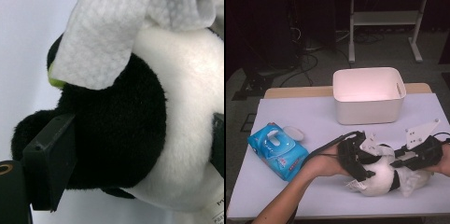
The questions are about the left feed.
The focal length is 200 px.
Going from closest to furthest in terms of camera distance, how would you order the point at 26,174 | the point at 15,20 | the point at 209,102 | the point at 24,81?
the point at 26,174 < the point at 209,102 < the point at 24,81 < the point at 15,20

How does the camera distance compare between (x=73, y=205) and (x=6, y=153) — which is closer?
(x=73, y=205)

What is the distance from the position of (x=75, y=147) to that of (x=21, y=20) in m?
0.285

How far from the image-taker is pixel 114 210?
20.5 cm

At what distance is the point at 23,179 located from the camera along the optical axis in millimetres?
60

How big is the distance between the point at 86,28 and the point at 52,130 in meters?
0.055

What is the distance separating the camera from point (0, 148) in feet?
0.814

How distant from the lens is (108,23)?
101 mm

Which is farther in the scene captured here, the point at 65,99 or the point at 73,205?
the point at 73,205

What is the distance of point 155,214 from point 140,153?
0.144 m

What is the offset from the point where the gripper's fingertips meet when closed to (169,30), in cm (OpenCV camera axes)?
(1.6, -5.5, 0.2)

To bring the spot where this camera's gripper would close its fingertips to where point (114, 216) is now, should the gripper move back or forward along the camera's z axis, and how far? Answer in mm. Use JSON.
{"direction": "forward", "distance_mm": 91}

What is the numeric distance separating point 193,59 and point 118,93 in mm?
46

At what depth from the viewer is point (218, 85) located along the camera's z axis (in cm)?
9.1

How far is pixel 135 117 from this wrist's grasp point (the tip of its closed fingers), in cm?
0.9

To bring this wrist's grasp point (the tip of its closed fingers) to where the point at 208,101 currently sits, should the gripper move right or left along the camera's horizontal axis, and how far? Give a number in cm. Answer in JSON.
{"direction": "right", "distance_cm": 2.6}

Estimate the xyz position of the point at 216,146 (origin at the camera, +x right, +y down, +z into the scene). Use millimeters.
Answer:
(44, 15, 83)

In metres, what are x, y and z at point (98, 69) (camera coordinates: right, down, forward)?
(-0.007, -0.023, 0.109)

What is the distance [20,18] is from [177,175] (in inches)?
12.61

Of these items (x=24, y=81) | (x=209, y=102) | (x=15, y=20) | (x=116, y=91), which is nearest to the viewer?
(x=209, y=102)

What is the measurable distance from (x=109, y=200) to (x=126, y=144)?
140mm

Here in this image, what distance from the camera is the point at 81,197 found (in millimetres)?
214

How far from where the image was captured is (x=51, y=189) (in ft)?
0.218

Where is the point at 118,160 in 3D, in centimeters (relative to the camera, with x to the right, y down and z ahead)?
(0.3, 2.1, 8.6)

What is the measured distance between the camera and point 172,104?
97 millimetres

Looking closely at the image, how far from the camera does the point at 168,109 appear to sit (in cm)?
9.8

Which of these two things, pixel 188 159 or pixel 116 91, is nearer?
pixel 188 159
